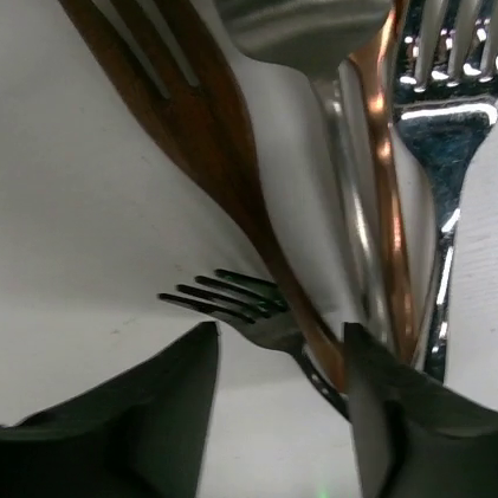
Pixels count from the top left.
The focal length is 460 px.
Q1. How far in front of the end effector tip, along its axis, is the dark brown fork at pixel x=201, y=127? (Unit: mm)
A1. about 8 millimeters

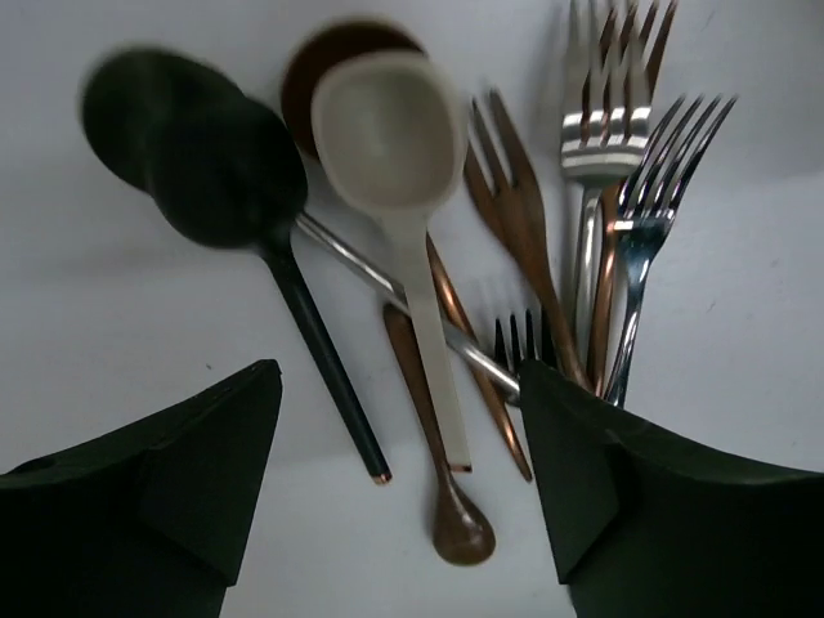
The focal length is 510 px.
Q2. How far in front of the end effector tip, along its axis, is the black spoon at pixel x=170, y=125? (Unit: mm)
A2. about 51 millimeters

